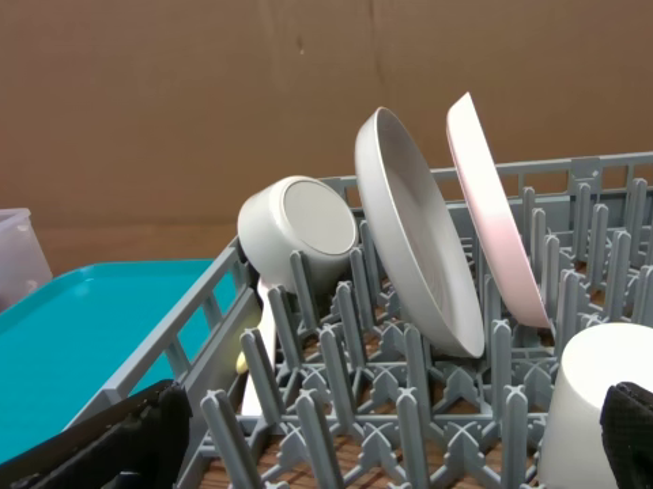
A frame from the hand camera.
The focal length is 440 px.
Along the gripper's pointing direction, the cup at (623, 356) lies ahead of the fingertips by 8 centimeters.
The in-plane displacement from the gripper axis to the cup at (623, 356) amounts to 10 centimeters right and 5 centimeters down.
